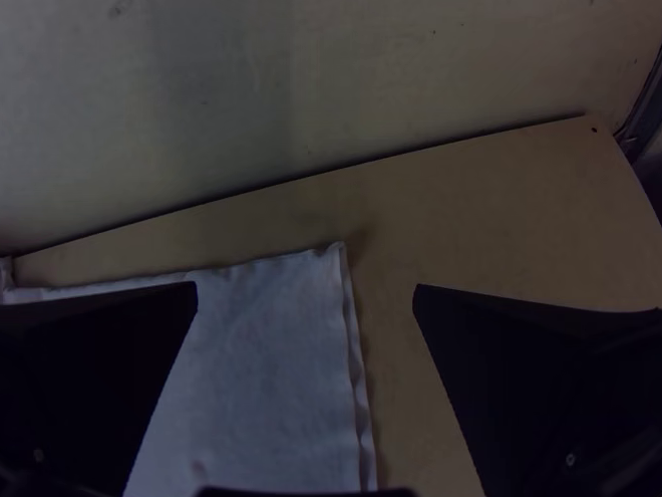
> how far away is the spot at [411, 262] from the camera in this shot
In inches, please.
10 in
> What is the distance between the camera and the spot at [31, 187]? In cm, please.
25 cm
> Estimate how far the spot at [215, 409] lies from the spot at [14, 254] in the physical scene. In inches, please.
15 in
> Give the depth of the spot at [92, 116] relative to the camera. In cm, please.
20 cm
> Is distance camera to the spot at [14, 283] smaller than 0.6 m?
yep
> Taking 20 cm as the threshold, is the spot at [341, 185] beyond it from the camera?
yep
